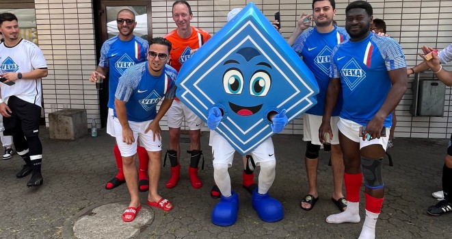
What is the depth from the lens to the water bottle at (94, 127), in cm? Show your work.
Edges: (94, 118), (94, 137)
Actual size across the view: about 33.2 cm
Size in pixels = 137 - 118 = 19 px
Focal length: about 350 px
Distance from the camera = focal length * actual size / size in pixels = 350 * 33.2 / 19 = 611.6 cm
